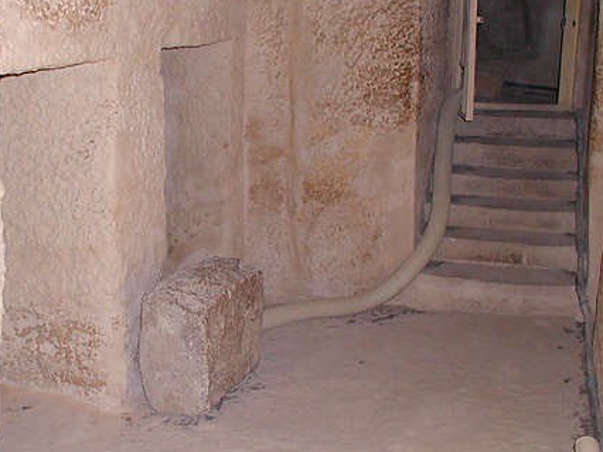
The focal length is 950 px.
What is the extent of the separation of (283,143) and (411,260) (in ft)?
3.62

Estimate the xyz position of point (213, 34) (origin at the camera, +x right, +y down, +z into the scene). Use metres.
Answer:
(-0.48, -1.03, 5.10)

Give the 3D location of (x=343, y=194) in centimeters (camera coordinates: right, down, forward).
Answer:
(26, -20, 606)

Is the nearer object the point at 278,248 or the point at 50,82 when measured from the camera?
the point at 50,82

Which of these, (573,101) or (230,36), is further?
(573,101)

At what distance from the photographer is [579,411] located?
4.63m

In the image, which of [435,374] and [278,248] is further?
[278,248]

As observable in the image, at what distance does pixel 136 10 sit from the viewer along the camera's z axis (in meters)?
4.06

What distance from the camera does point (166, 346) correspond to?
4.27 metres

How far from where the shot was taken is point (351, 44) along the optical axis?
5831 mm

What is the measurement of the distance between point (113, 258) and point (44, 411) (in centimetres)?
83

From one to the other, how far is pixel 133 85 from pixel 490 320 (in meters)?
2.92

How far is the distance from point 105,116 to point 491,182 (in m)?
3.74

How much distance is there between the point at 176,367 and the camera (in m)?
4.32

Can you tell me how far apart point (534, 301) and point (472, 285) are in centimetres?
39

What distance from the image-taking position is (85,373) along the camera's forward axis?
430 centimetres

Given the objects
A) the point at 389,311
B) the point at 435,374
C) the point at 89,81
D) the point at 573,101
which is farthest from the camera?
the point at 573,101

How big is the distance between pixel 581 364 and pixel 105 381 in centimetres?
260

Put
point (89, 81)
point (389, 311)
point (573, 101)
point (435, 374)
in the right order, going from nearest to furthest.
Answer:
point (89, 81) → point (435, 374) → point (389, 311) → point (573, 101)

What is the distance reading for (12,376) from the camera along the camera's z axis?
14.6 ft

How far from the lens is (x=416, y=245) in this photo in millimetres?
6257

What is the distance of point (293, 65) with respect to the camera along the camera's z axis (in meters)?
5.87

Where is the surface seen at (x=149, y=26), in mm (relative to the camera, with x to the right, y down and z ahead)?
(-679, -891, 4200)
